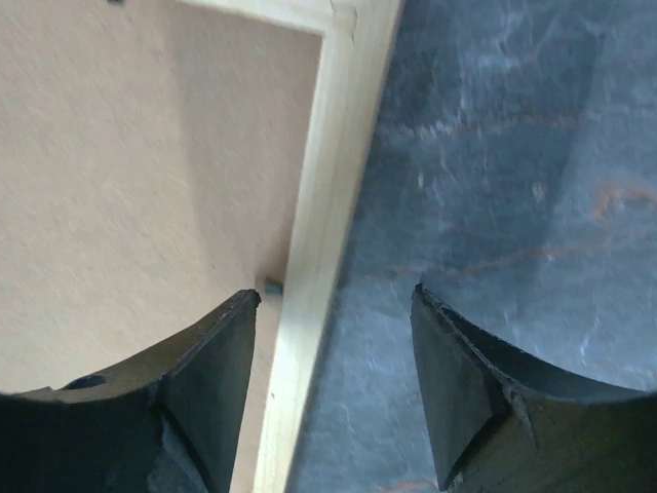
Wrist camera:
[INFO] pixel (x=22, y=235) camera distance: 17.2 cm
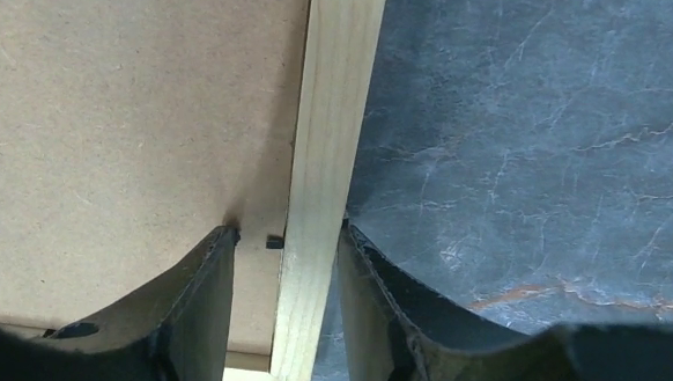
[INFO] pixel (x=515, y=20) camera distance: 12.2 cm
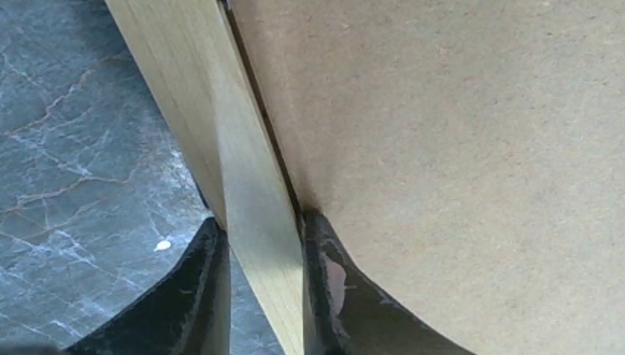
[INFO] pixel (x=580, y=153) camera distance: 16.0 cm
